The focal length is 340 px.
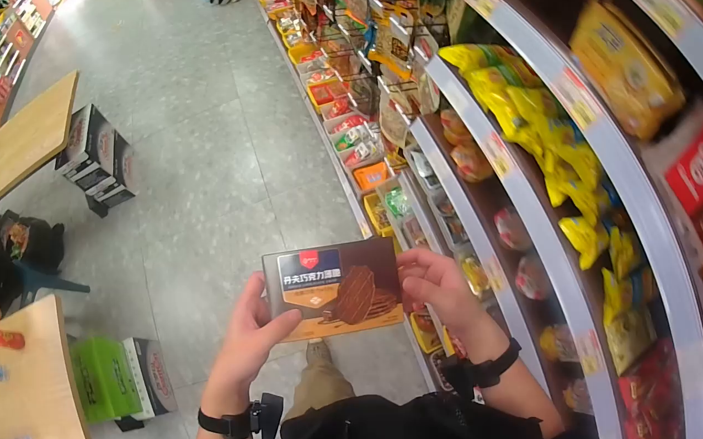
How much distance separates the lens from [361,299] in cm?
37.0

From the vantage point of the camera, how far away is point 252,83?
2.147 metres

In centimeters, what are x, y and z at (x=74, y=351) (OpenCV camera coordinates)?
(-116.9, 53.8, 99.6)

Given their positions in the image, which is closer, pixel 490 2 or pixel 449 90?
pixel 490 2

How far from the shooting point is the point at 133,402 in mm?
1096

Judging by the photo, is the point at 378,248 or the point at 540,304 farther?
the point at 540,304

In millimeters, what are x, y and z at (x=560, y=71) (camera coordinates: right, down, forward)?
(255, -184, 326)

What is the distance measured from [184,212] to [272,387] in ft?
3.547

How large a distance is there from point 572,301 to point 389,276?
304 millimetres

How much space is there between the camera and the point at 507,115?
488 millimetres

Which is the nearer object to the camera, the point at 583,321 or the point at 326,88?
the point at 583,321

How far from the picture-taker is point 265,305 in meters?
0.381

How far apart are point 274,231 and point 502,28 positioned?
5.003ft

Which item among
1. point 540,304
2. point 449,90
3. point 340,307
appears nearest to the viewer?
point 340,307

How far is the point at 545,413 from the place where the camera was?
1.089ft

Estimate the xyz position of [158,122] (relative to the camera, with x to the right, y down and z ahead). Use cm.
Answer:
(-132.5, -71.1, 202.4)

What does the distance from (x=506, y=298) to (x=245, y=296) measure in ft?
1.692

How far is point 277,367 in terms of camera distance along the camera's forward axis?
4.798 feet

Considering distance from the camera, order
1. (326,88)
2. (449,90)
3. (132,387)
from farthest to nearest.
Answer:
(326,88)
(132,387)
(449,90)

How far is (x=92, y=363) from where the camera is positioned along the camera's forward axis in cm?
98.9

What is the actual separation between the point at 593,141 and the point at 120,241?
2.157m

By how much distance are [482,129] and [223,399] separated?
55.6cm

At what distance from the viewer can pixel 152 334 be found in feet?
4.796
